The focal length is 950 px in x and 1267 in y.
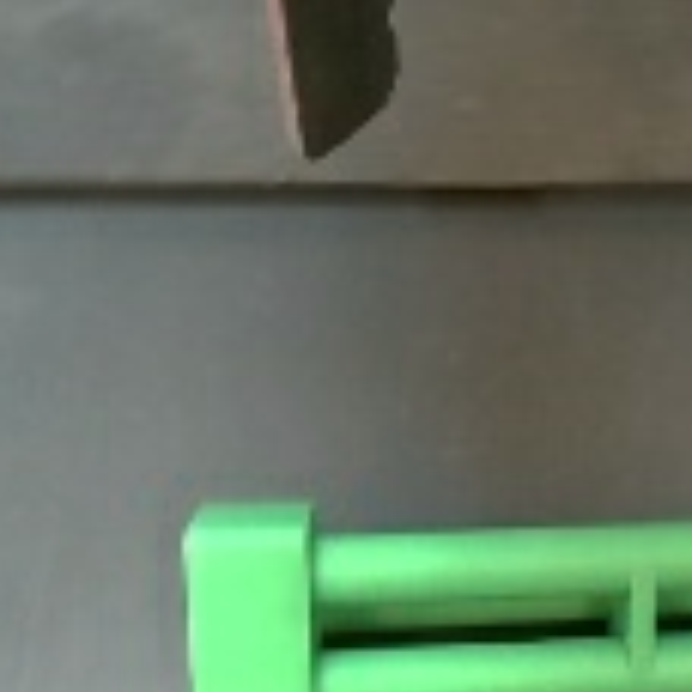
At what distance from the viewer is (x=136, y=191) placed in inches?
12.07

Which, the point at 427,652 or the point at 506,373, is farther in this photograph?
the point at 506,373

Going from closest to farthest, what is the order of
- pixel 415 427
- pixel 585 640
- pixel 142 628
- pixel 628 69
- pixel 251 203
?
pixel 585 640 → pixel 142 628 → pixel 415 427 → pixel 628 69 → pixel 251 203

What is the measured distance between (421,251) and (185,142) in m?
0.074

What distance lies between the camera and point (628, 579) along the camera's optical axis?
19.9 cm

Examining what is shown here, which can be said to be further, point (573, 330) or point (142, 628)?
point (573, 330)

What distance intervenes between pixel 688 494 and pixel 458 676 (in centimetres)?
8.0

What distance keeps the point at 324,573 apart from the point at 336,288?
0.313 ft

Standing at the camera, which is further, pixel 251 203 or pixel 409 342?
pixel 251 203

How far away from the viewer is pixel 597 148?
11.14 inches

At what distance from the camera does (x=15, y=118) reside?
30.0cm

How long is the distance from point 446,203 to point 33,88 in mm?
124

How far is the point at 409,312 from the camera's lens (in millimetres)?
277

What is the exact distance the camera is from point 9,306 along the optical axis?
29.0cm

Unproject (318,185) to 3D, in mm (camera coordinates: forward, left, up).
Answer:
(295, 7, 36)

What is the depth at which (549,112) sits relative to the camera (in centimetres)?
28.3

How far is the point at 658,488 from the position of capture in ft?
0.794

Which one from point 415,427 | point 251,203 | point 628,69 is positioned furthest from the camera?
point 251,203

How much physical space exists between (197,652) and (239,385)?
3.15 inches

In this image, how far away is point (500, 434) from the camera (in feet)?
0.835

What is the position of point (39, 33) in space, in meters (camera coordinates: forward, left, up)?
(0.296, 0.087, 0.067)

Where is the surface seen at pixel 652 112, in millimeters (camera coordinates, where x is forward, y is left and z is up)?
(280, -92, 53)

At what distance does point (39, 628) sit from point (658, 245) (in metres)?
0.190
